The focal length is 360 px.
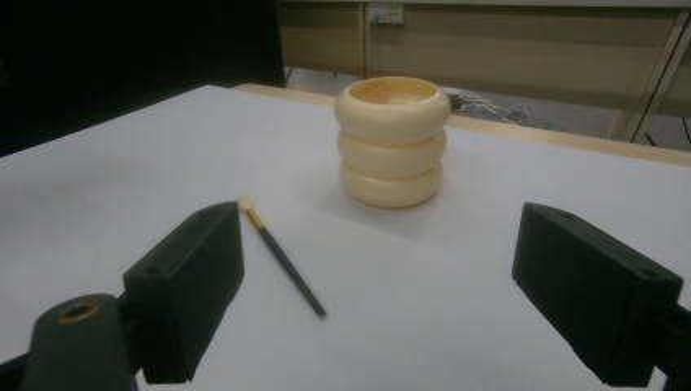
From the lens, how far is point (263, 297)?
0.832 feet

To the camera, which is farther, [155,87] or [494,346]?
[155,87]

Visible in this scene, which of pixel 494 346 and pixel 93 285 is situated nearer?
pixel 494 346

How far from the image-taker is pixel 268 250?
0.295m

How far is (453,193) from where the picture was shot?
35.2 centimetres

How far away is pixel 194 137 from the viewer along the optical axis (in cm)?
49.1

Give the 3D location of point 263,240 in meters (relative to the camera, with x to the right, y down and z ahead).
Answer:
(-0.070, 0.039, 0.305)

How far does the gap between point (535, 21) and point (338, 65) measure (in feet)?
2.951

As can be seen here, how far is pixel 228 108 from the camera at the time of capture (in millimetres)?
580

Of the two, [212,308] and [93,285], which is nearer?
[212,308]

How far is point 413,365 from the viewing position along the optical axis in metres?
0.207

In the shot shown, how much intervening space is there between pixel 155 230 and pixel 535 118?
2190 mm

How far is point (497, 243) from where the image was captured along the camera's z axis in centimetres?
28.9

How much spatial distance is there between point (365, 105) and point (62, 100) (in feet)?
3.153

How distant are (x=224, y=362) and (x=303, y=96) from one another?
1.774 feet

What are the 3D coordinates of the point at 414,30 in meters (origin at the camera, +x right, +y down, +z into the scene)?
(0.313, -0.739, 1.578)

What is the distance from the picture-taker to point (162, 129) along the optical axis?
0.520 meters

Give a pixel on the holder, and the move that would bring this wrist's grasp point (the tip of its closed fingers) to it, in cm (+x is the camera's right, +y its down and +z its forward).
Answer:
(391, 142), offset (3.0, -5.0, 17.9)
